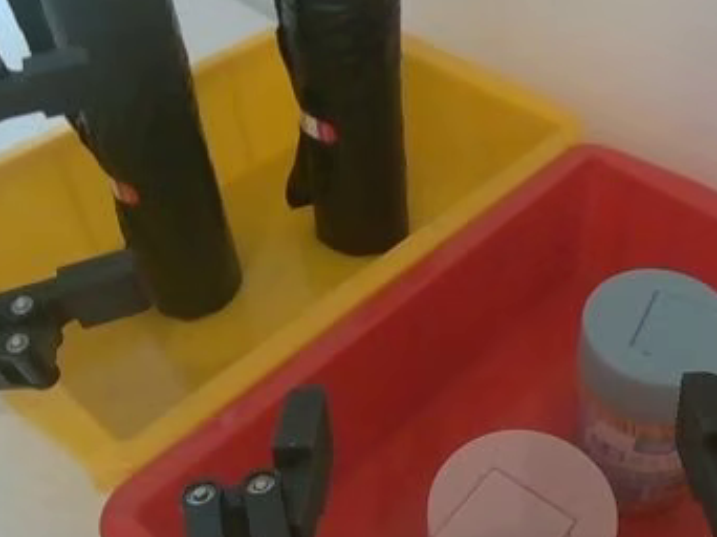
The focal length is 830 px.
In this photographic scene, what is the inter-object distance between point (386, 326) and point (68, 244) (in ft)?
0.60

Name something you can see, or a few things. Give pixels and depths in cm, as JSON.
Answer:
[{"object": "blue-lidded jar", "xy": [657, 353], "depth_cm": 23.8}, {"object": "pink-lidded jar", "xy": [520, 510], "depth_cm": 20.6}]

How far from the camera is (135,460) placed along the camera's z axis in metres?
0.25

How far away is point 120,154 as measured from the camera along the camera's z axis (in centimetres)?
30.9

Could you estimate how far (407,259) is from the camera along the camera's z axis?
298 millimetres

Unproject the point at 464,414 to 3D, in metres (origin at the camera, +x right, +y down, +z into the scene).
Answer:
(0.043, 0.058, 0.327)

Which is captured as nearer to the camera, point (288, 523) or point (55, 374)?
point (288, 523)

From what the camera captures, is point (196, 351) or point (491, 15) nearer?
point (196, 351)

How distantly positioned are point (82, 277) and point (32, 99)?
0.238 ft

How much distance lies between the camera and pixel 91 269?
0.20 meters

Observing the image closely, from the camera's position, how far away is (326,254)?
39.9cm

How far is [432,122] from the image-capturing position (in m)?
0.41

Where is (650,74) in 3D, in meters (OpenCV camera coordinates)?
(0.134, -0.089, 0.363)

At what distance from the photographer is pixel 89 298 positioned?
0.669ft

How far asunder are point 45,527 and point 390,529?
0.12 meters

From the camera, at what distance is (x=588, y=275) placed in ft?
1.18

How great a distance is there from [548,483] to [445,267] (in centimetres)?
10.2

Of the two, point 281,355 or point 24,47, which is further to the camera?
point 24,47
